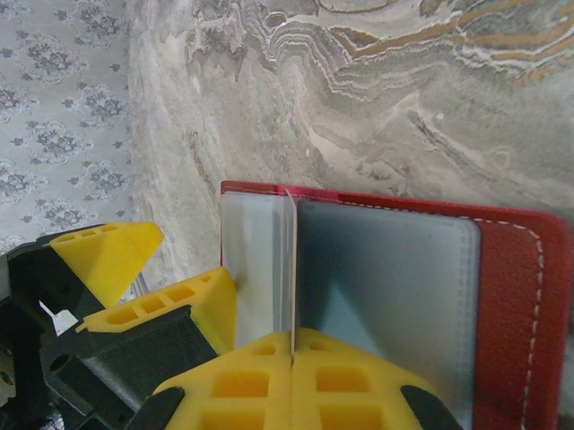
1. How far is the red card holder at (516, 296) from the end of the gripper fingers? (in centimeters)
5.5 cm.
